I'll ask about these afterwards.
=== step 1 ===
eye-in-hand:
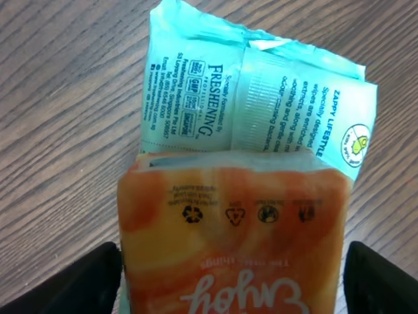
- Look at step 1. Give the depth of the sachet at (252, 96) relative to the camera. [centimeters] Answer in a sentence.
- From the look of it, the sachet at (252, 96) is 8 centimeters from the camera.
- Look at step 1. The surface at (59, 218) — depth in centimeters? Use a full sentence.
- The distance from the camera to the surface at (59, 218) comes out to 20 centimeters.
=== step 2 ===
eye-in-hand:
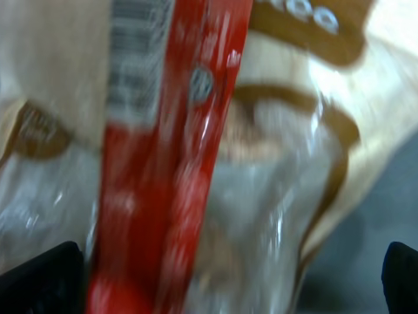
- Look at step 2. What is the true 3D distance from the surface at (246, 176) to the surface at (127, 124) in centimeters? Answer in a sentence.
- Measured point to point, the surface at (246, 176) and the surface at (127, 124) are 4 centimeters apart.
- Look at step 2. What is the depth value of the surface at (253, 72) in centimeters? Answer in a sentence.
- The range from the camera to the surface at (253, 72) is 10 centimeters.
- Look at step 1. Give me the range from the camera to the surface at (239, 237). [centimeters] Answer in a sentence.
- The distance from the camera to the surface at (239, 237) is 6 centimeters.
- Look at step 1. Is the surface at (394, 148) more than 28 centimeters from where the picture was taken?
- no
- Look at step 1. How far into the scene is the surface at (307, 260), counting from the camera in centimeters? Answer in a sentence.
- The estimated depth of the surface at (307, 260) from the camera is 6 centimeters.
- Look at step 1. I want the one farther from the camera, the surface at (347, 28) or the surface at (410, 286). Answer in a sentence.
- In terms of distance to the camera, between the surface at (347, 28) and the surface at (410, 286) the larger belongs to the surface at (347, 28).
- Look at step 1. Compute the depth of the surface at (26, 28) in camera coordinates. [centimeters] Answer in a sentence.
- In camera coordinates, the surface at (26, 28) has a depth of 18 centimeters.
